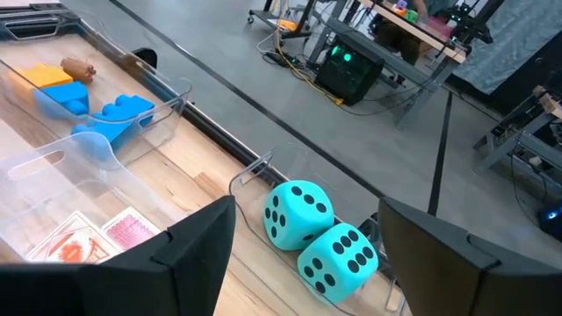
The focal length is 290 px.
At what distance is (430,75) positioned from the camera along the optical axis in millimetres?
2756

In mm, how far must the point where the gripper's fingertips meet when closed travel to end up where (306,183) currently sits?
332

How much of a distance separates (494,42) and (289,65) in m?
3.88

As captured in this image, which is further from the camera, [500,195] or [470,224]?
[500,195]

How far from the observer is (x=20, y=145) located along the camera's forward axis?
392mm

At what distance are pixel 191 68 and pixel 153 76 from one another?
1.88 metres

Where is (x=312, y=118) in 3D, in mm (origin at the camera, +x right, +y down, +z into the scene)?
(272, -344, 2470)

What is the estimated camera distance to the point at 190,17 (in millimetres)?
2949

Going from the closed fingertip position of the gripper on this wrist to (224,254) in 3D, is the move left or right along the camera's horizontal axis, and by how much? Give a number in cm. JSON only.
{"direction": "left", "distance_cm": 2.9}

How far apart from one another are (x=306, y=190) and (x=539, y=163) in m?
3.66

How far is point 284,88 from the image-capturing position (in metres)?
2.67

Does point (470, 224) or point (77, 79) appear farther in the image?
point (470, 224)

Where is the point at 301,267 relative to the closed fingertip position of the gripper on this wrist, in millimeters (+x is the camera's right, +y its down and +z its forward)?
(19, 136, 299)

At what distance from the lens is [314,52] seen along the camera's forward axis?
10.159 feet

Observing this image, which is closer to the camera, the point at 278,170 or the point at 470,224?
the point at 278,170

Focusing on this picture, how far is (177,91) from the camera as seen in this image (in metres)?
0.57

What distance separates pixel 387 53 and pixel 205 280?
3.00m

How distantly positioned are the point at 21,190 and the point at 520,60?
20.349ft

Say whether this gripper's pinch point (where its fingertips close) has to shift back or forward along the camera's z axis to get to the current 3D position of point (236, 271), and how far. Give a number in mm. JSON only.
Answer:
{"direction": "forward", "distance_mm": 281}

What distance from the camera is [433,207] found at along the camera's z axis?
223.4 centimetres

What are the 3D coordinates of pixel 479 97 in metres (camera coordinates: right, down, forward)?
(3.505, -1.077, 5.009)

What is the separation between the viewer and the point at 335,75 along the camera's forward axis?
9.356 ft

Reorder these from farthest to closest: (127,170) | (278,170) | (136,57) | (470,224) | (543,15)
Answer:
(543,15) → (470,224) → (136,57) → (278,170) → (127,170)

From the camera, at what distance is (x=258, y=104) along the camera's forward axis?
2.30 m

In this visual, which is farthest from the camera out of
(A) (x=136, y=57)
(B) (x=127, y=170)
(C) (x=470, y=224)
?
(C) (x=470, y=224)

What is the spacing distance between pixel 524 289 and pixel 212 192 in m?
0.44

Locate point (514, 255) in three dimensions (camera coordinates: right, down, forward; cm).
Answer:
(5.2, 2.1, 6.3)
